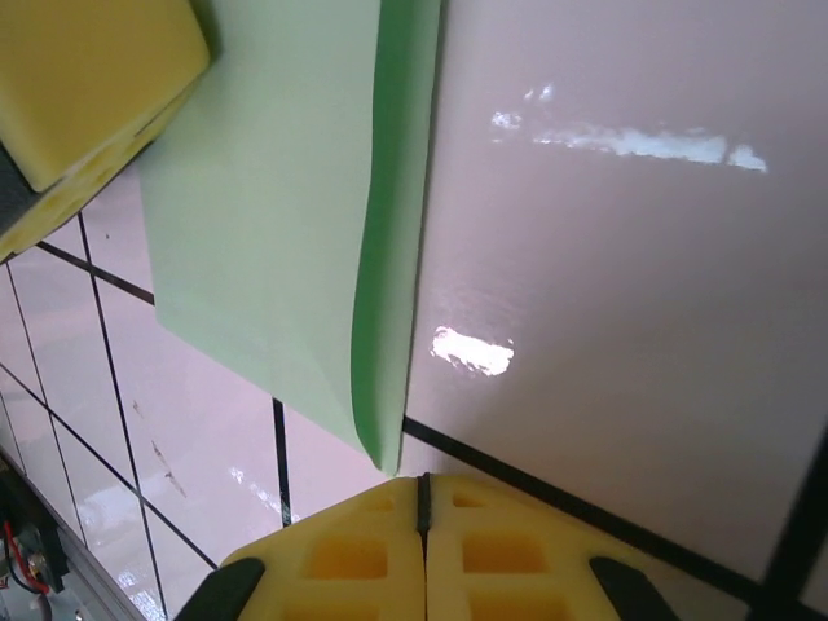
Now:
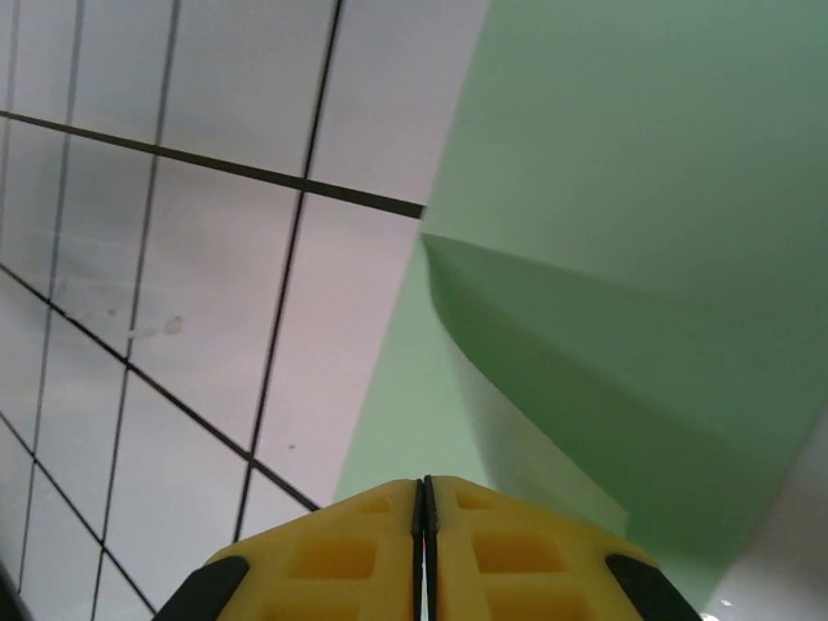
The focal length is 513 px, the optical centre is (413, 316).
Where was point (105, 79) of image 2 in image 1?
out of view
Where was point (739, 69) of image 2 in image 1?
out of view
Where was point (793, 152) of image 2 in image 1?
out of view
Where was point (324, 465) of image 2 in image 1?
[131, 242]
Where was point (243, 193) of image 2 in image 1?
out of view
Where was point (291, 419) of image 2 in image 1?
[99, 207]
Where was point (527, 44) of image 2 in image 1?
out of view
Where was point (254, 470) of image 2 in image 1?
[96, 278]
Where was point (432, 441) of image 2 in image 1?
[186, 165]
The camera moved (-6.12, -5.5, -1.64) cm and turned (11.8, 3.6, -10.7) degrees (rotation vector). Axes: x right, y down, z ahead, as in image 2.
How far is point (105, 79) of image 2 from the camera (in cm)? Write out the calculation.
Match in image 1: out of view, so can't triangulate
Depth ≈ 25.2 cm
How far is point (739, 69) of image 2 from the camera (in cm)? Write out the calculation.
Match in image 1: out of view, so can't triangulate
Depth ≈ 9.6 cm
